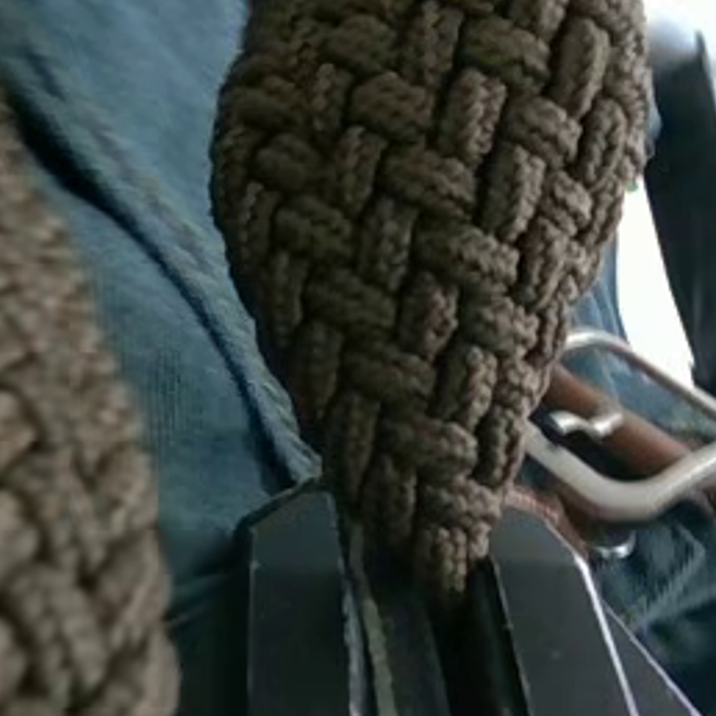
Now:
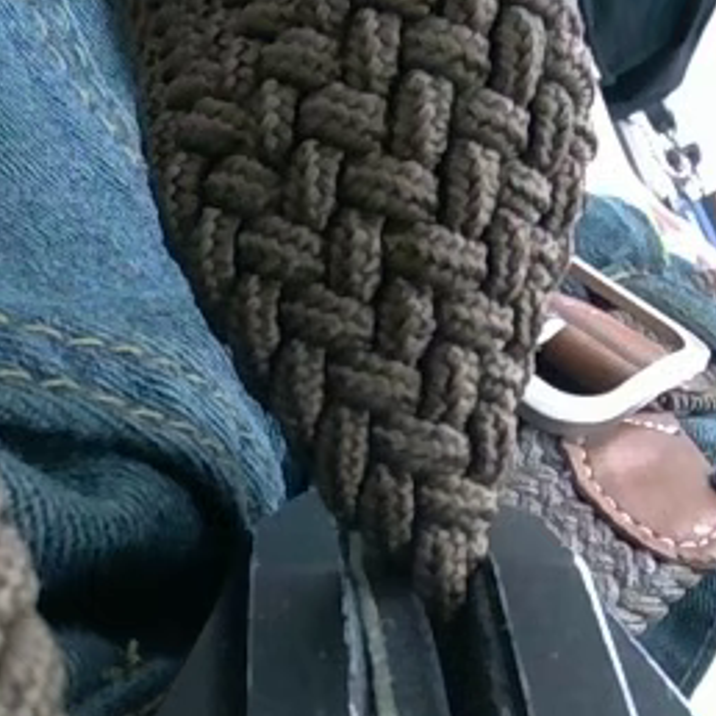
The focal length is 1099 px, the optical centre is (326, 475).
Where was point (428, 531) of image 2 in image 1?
moved
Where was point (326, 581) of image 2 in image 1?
on the gripper
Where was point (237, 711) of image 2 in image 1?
on the gripper
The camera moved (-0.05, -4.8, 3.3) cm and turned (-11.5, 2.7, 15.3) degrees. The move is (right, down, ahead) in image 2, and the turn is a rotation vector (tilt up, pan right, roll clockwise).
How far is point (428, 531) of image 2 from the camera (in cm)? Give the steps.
In image 1: it moved, so can't triangulate
Depth by eye ≈ 7.0 cm
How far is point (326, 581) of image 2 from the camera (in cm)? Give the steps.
In image 1: it moves with the camera, so can't triangulate
Depth by eye ≈ 7.0 cm
